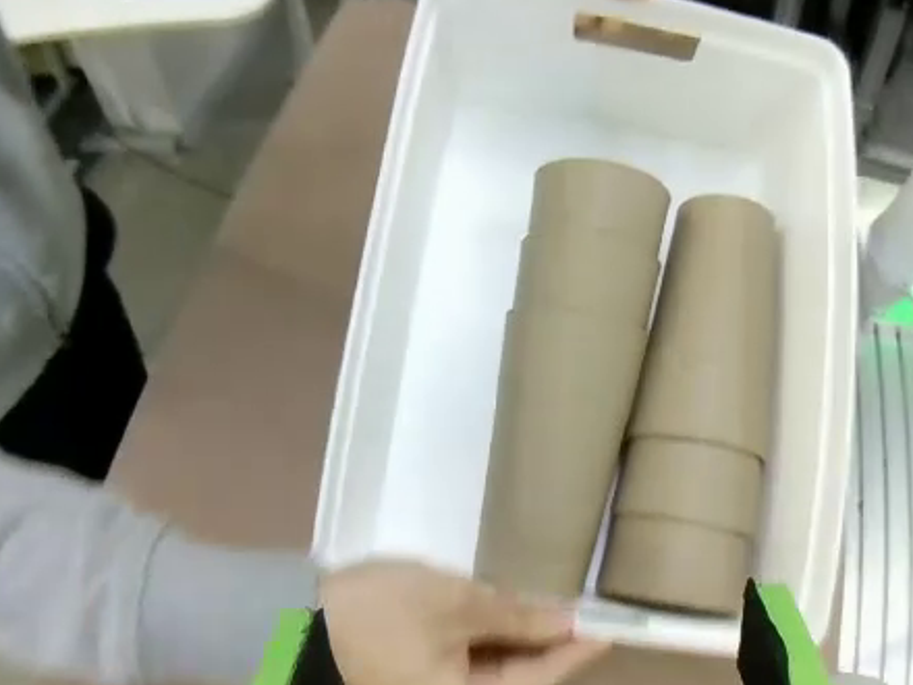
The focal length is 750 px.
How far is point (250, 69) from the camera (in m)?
2.295
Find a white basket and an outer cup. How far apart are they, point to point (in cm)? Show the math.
White basket: pixel (501, 96), depth ≈ 48.6 cm
Outer cup: pixel (571, 364), depth ≈ 37.1 cm
Gap in the image plane ≈ 18.9 cm
Depth gap = 48.6 - 37.1 = 11.5 cm
Distance = √(gap in the image plane² + depth gap²) = √(18.9² + 11.5²) = 22.1 cm
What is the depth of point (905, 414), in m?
0.740
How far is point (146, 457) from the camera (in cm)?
60.0
